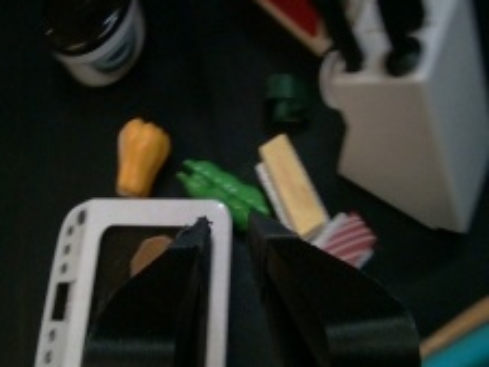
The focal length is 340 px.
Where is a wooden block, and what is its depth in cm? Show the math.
Position in the image: (307, 216)
Edges: (279, 195), (310, 179)
Apparent span = sqrt((310 - 279)**2 + (195 - 179)**2) = 35 px
True span ~ 3.0 cm
Distance from the camera = focal length * true span / apparent span = 340 * 3.0 / 35 = 29.1 cm
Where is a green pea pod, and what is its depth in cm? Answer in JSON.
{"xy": [201, 179], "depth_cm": 33.4}
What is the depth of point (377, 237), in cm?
30.6
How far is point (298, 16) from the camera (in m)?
0.368
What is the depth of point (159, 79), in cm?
41.1
